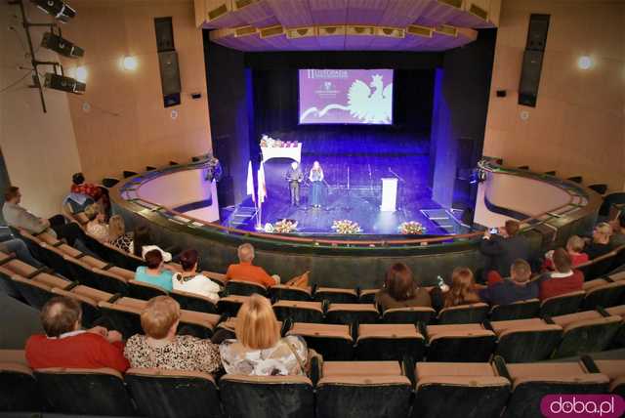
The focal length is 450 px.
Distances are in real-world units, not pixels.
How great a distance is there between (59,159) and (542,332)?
23.5 ft

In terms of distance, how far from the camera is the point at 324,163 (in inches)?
546

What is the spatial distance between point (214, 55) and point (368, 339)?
8.71 m

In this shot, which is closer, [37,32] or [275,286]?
[275,286]

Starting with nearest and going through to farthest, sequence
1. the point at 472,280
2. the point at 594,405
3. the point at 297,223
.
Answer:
the point at 594,405, the point at 472,280, the point at 297,223

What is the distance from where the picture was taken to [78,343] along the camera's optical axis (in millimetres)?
2287

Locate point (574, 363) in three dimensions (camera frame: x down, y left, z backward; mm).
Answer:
(841, -1425, -2461)

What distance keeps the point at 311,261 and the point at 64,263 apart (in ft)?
7.56

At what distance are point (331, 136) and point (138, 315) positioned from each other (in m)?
12.7

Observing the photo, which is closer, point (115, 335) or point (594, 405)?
point (594, 405)

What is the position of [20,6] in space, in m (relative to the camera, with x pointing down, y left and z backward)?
(-2.66, 3.82, -5.94)

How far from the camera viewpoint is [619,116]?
24.9ft

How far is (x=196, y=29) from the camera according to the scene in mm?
9477

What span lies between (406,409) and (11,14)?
688 centimetres

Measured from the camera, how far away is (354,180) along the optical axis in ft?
40.5

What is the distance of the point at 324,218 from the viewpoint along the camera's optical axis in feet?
31.8

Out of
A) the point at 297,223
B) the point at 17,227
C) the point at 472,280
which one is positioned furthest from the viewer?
the point at 297,223

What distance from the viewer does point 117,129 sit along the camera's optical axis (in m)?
8.48

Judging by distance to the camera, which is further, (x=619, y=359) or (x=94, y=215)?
(x=94, y=215)

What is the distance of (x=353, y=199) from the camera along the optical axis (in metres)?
10.8

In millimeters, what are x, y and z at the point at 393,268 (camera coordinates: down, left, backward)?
(432, -590, -3314)

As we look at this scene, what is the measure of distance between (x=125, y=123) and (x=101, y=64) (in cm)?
114

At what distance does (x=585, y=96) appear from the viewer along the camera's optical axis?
817 cm
